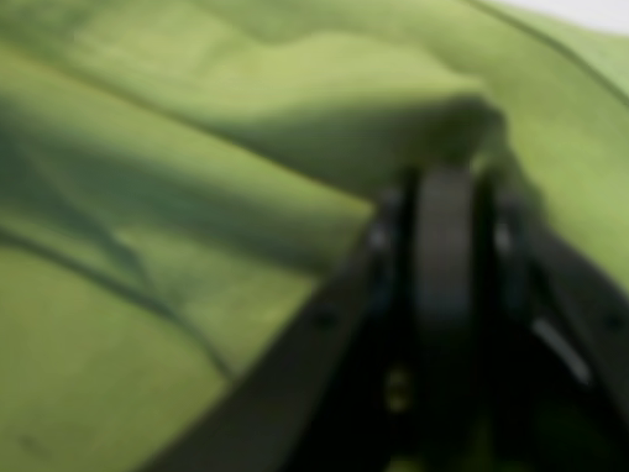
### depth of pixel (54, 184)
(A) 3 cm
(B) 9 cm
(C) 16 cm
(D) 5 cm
(C) 16 cm

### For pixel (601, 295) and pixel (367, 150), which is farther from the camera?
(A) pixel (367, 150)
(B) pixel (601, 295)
(A) pixel (367, 150)

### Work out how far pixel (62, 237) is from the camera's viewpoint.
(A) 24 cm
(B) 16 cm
(B) 16 cm

